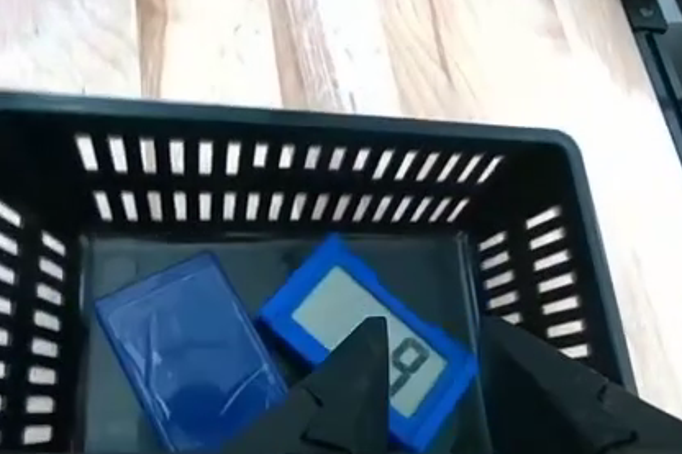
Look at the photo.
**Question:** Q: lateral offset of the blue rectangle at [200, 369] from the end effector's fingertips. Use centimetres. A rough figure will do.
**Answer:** 6cm left.

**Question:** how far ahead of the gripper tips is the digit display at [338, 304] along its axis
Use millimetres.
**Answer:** 51mm.

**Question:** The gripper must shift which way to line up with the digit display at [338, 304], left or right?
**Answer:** Left.

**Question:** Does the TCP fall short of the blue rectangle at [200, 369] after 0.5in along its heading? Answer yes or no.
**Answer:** Yes.

